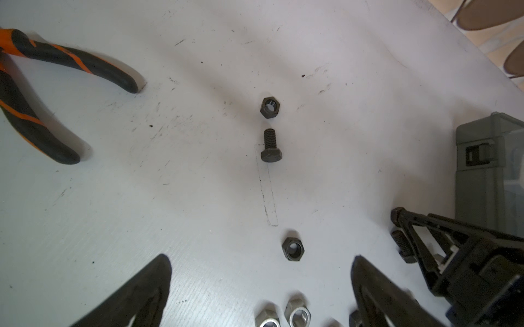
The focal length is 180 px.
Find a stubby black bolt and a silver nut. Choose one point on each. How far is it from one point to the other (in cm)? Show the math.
Stubby black bolt: pixel (271, 153), depth ≈ 19.5 cm
Silver nut: pixel (297, 314), depth ≈ 19.3 cm
Difference across the image ≈ 16.0 cm
Depth difference = 19.5 − 19.3 = 0.2 cm
Distance = √(difference across the image² + depth difference²) = √(16.0² + 0.2²) = 16.0 cm
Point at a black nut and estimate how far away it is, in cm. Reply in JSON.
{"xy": [292, 245], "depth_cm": 20.4}
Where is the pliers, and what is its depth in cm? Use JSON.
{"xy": [55, 53], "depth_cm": 16.5}
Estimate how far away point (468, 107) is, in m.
0.304
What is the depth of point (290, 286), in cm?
20.1
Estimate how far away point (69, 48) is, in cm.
16.9
